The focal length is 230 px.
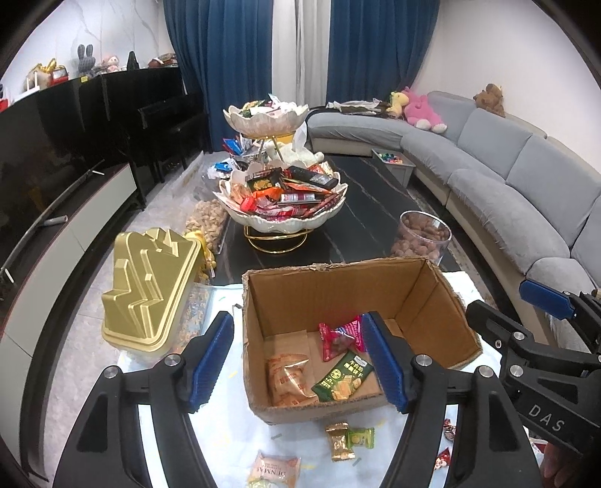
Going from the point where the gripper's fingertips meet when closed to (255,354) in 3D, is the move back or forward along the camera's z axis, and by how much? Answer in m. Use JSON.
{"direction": "forward", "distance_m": 0.091}

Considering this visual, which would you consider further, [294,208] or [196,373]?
[294,208]

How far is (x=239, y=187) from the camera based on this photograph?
450mm

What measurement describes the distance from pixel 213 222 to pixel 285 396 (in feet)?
1.416

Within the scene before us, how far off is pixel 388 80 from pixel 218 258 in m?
2.635

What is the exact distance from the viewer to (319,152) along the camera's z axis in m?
0.849

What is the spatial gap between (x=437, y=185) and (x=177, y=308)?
149.1cm

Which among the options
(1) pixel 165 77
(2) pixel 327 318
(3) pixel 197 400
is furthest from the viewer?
(1) pixel 165 77

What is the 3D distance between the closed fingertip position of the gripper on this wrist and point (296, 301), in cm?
15.7

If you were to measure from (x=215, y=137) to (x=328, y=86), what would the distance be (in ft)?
4.374

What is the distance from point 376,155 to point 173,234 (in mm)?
1641

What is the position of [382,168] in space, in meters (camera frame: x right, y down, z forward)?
(0.355, -0.361, 0.871)

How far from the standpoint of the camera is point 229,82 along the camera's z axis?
5.780ft

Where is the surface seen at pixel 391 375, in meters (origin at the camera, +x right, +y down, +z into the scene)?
(0.037, 0.047, 0.077)

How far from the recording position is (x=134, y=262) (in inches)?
9.25

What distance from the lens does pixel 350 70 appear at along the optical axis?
1.819 m

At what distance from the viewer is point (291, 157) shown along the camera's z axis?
688 mm

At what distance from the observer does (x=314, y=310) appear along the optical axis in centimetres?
30.6

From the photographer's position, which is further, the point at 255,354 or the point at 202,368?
the point at 255,354

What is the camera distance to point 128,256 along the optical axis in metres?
0.230

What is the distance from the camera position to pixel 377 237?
1.766ft

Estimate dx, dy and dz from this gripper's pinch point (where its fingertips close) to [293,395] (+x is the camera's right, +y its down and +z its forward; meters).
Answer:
(-0.005, 0.136, 0.114)

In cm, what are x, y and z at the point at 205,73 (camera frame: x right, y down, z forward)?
(-95.1, -187.5, 169.5)

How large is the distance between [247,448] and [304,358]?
15.2 cm

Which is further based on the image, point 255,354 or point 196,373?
point 255,354

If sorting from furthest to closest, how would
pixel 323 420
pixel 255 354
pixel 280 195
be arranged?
pixel 280 195 > pixel 323 420 > pixel 255 354

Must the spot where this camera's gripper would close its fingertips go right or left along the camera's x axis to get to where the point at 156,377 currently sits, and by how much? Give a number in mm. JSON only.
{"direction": "left", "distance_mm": 52}
